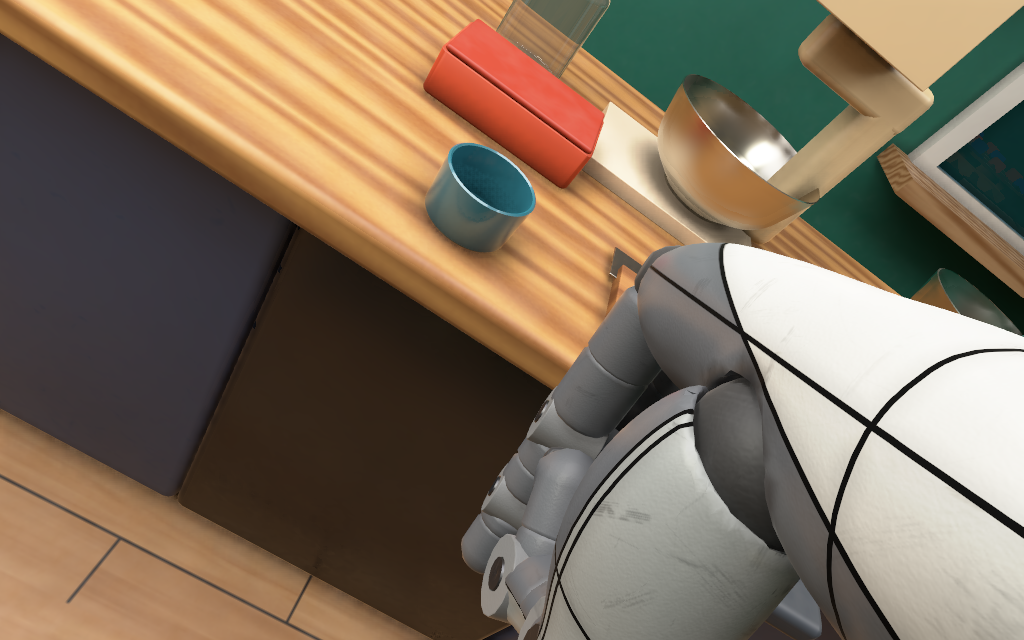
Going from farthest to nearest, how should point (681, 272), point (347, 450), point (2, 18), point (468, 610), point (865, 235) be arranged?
point (865, 235) → point (468, 610) → point (347, 450) → point (2, 18) → point (681, 272)

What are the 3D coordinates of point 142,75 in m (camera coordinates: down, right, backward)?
(-0.208, -0.315, -0.525)

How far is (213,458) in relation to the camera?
3.353ft

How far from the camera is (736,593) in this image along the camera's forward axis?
0.08 m

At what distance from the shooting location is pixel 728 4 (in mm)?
2241

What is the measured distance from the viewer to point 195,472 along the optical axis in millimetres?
1069

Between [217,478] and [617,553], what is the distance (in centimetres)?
113.1

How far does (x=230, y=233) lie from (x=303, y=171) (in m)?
0.20

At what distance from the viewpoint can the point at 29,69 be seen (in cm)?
62.7

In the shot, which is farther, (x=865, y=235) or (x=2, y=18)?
(x=865, y=235)

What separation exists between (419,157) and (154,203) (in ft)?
1.02

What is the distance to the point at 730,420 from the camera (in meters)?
0.08

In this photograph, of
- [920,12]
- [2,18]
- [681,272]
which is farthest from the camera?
[920,12]

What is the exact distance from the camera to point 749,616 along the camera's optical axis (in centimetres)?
8.3

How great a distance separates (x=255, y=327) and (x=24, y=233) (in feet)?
1.03

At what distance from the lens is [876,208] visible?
256.3 cm

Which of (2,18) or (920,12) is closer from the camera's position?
(2,18)

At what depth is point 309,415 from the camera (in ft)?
2.89

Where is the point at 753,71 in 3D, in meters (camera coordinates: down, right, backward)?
(-0.950, 0.923, -2.357)

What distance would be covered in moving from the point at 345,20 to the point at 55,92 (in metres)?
0.32

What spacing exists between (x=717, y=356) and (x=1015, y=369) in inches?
1.46

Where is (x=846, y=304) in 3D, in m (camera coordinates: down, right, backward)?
(-0.002, 0.044, -0.081)

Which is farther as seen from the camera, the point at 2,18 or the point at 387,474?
the point at 387,474
